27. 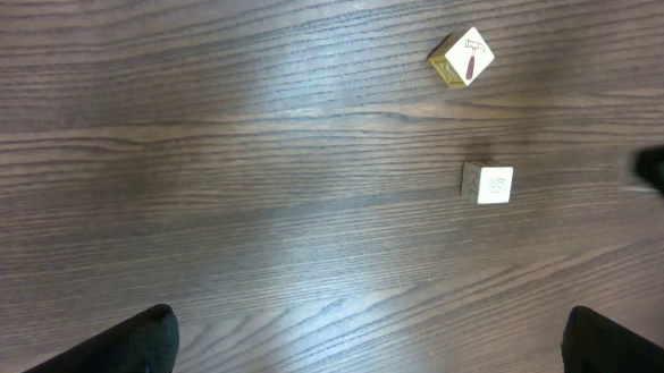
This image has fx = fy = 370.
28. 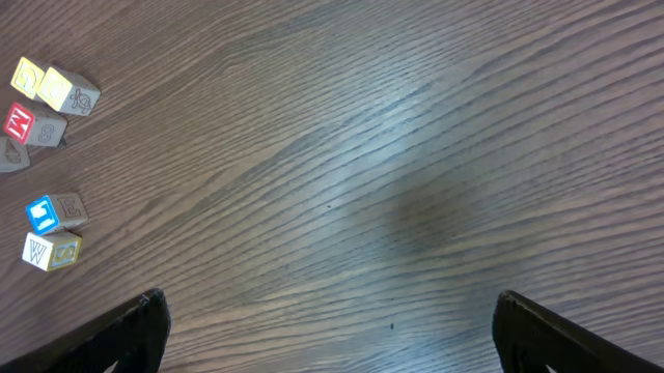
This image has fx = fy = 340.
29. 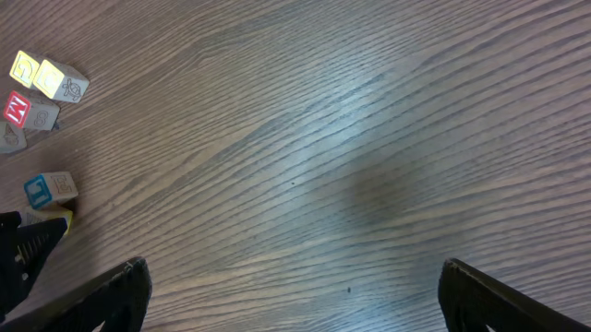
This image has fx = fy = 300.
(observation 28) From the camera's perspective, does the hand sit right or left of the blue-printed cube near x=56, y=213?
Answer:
right
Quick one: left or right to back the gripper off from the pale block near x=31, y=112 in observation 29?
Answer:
right
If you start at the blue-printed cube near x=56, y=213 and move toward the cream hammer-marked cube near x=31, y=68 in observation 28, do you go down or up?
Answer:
up
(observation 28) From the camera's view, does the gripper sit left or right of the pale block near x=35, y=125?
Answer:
right
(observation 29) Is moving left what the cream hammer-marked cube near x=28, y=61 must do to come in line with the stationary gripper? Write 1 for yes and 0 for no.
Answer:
0
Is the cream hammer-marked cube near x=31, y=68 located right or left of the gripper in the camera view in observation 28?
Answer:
left
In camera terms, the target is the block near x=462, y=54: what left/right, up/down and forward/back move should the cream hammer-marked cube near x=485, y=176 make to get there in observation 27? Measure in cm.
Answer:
2.7 left; 8.7 up; 3.2 back
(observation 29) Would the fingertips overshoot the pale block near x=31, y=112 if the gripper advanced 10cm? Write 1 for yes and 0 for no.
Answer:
0
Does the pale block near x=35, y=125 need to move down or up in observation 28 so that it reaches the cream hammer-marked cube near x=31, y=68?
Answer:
up
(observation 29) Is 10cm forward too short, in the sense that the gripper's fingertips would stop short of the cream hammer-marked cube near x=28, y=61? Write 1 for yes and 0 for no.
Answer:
1
